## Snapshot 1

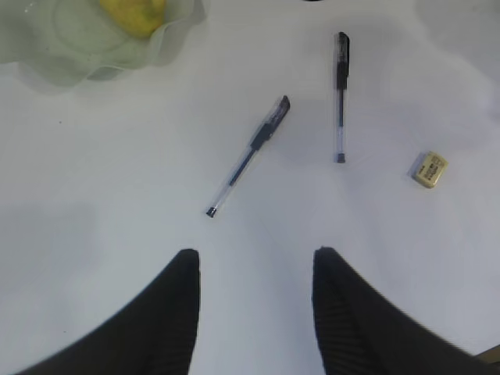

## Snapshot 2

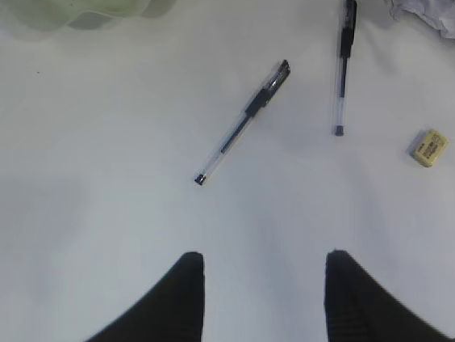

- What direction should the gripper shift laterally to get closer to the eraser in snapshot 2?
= right
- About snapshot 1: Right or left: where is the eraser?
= right
